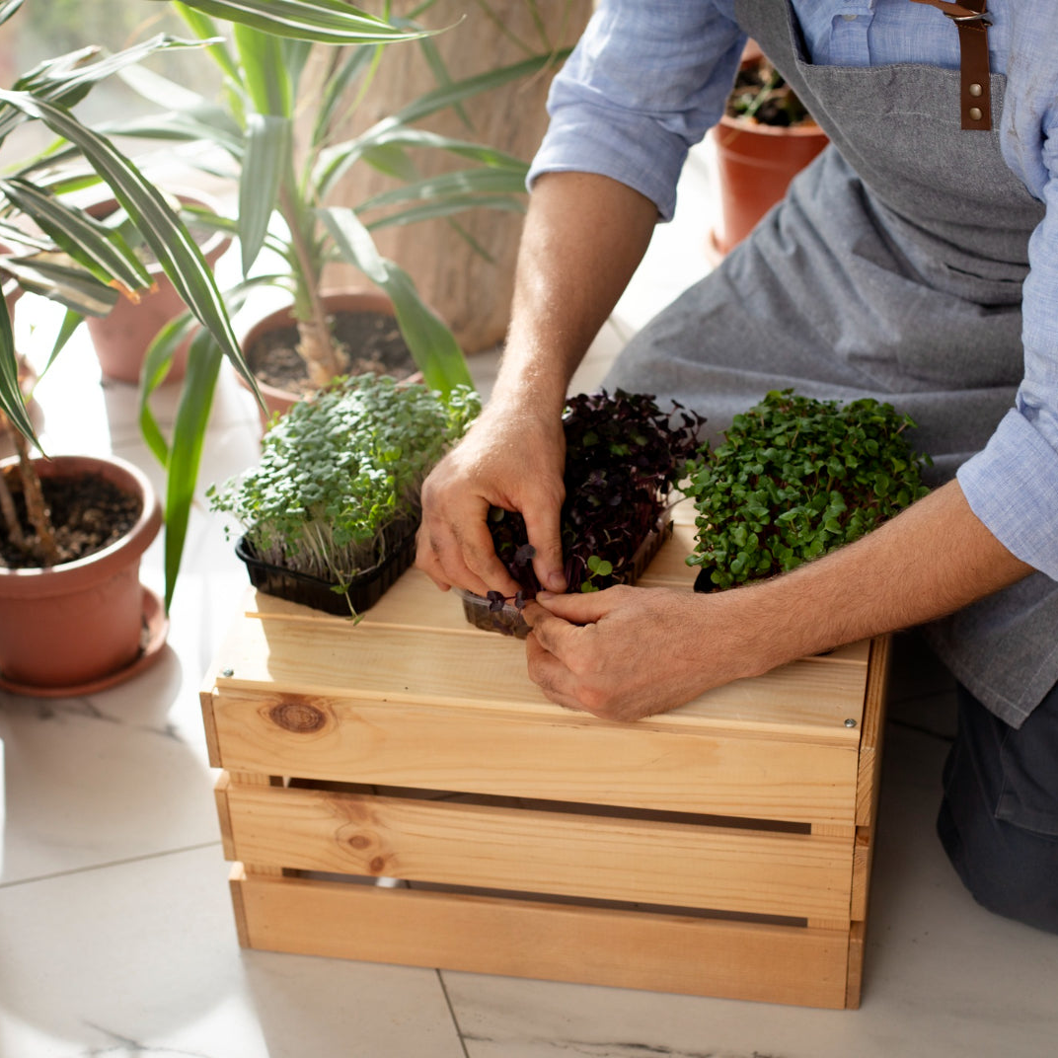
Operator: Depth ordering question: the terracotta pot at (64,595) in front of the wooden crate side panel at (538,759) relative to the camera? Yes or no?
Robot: no
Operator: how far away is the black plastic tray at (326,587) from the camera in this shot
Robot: approximately 1.58 m
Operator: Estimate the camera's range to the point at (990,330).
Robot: approximately 1.70 m
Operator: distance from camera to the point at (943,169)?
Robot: approximately 1.60 m
